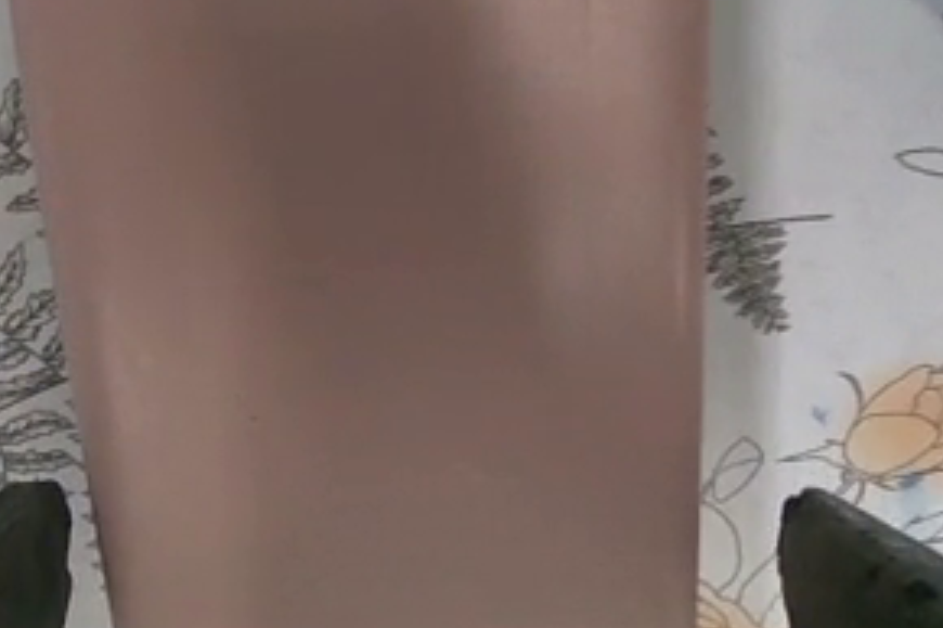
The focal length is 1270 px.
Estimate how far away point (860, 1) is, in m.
0.154
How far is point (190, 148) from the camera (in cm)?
12.4
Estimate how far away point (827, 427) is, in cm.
17.5
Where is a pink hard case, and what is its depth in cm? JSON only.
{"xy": [362, 437], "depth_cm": 13.6}
